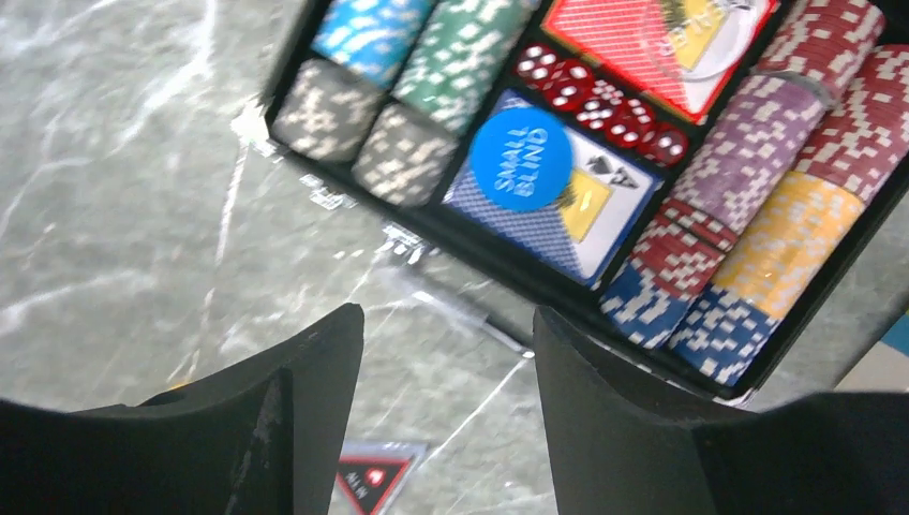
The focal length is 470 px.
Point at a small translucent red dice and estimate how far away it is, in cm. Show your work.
Pixel: (538, 61)
Opposite edges: (528, 84), (546, 47)
Apparent size = √((546 - 528)² + (84 - 47)²) = 41 px
True size ≈ 1.9 cm
Depth = focal length · true size / apparent size = 470 · 1.9 / 41 = 21.8 cm
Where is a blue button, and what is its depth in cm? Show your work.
Pixel: (522, 158)
Opposite edges: (503, 112), (541, 208)
Apparent size = √((541 - 503)² + (208 - 112)²) = 103 px
True size ≈ 5.0 cm
Depth = focal length · true size / apparent size = 470 · 5.0 / 103 = 22.8 cm
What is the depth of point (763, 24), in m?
0.221
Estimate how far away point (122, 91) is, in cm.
25.8
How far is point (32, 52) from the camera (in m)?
0.256
